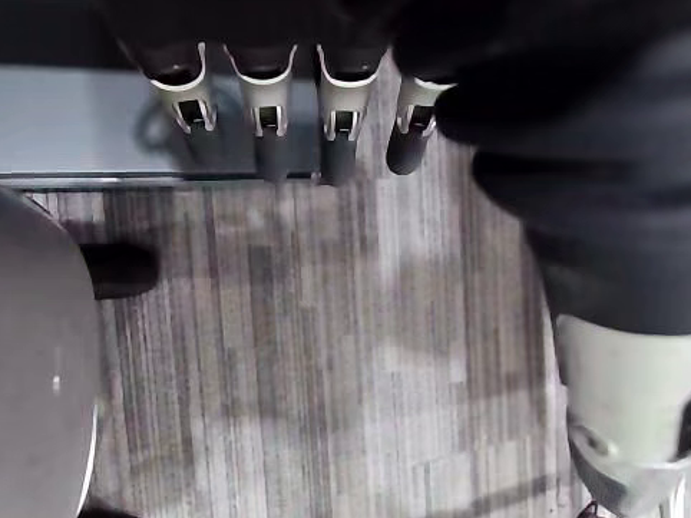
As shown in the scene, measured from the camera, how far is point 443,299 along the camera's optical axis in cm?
70.5

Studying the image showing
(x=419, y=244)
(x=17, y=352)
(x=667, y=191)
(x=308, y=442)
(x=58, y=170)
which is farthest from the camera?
(x=419, y=244)

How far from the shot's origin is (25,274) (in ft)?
0.446

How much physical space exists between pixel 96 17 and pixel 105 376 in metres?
0.400

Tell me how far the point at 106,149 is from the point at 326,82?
0.351 m

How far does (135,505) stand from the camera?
1.794ft

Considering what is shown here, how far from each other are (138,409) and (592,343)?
0.584 meters

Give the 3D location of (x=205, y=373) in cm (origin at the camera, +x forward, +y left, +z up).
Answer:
(57.7, 18.9, -15.6)

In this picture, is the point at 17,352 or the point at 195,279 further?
the point at 195,279

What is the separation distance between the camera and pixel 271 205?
607 mm

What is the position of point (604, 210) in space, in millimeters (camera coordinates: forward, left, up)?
(70, -40, 7)

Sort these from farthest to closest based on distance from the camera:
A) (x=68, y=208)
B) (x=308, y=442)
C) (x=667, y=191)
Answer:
(x=308, y=442)
(x=68, y=208)
(x=667, y=191)

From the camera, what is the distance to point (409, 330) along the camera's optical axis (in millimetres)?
684

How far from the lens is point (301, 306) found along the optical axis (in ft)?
2.044

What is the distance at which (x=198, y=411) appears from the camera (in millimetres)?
574

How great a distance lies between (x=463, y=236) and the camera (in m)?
0.717

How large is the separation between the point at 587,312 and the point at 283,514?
0.653 m

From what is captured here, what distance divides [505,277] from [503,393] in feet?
0.649

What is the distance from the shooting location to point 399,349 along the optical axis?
2.226ft

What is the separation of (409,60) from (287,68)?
5.9 cm

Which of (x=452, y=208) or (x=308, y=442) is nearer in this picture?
(x=308, y=442)

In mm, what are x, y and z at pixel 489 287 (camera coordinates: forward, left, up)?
(736, -238, -48)
